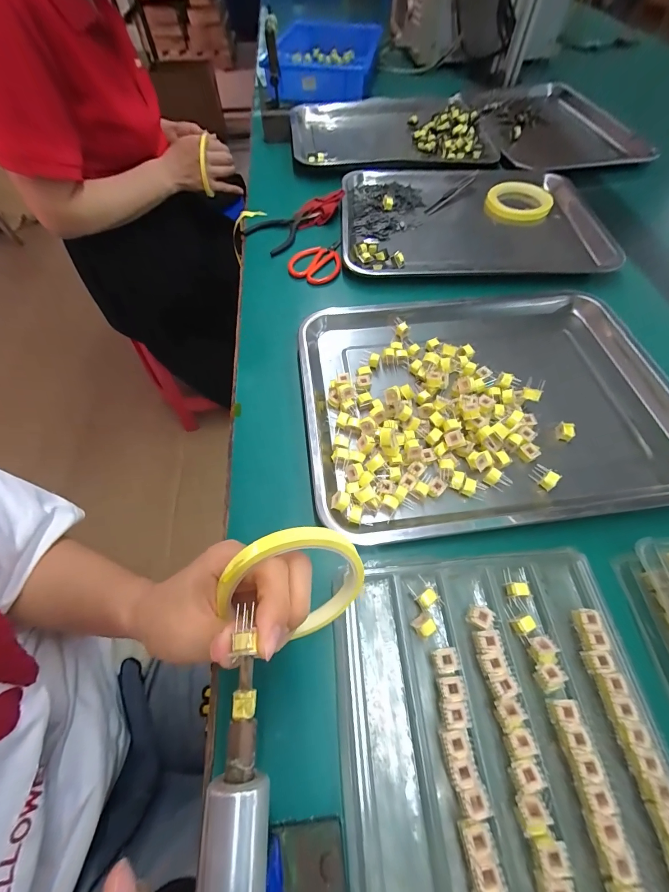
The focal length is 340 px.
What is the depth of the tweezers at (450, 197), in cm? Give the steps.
Edges: (425, 215), (475, 174)
Actual span across the line of sight ≈ 11.4 cm
Apparent span = √((475 − 425)² + (215 − 174)²) = 65 px
Depth = focal length × actual span ÷ apparent span = 340 × 11.4 ÷ 65 = 59.6 cm
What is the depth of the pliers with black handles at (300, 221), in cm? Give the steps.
Edges: (243, 237), (344, 192)
Actual span across the line of sight ≈ 17.3 cm
Apparent span = √((344 − 243)² + (237 − 192)²) = 111 px
Depth = focal length × actual span ÷ apparent span = 340 × 17.3 ÷ 111 = 53.0 cm
